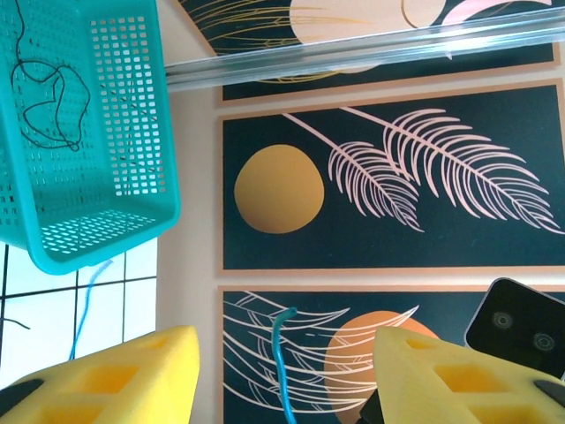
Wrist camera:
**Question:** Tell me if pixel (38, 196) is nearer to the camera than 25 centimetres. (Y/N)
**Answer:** N

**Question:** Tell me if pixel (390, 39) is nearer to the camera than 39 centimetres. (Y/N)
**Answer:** N

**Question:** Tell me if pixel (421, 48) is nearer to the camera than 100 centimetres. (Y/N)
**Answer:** Y

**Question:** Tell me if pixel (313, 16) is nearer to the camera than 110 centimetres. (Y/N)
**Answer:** Y

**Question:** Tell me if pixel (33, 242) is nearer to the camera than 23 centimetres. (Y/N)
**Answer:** N

